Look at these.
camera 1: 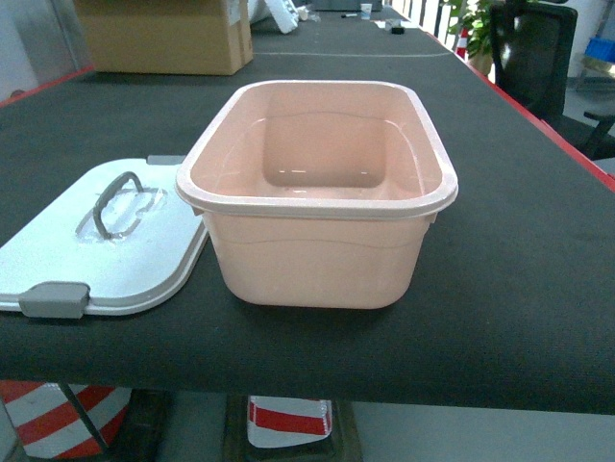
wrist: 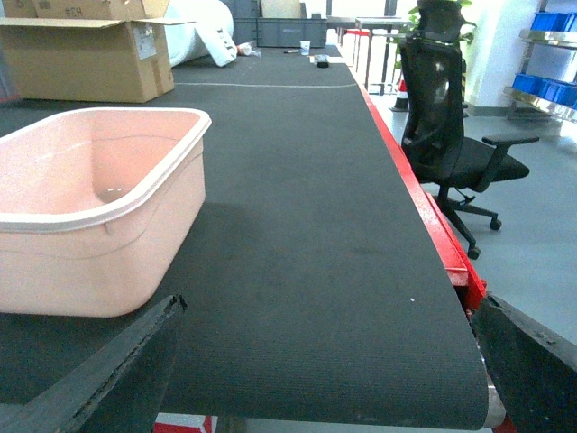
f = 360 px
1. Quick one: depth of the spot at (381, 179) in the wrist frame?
70.1 cm.
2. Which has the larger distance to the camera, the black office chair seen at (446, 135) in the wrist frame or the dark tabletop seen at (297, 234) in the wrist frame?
The black office chair.
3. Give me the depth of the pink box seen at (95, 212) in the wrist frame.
28.4 cm.
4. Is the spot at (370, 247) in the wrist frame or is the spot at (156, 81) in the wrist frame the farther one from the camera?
The spot at (156, 81) in the wrist frame.
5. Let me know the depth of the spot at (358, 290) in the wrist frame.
42.9 cm.
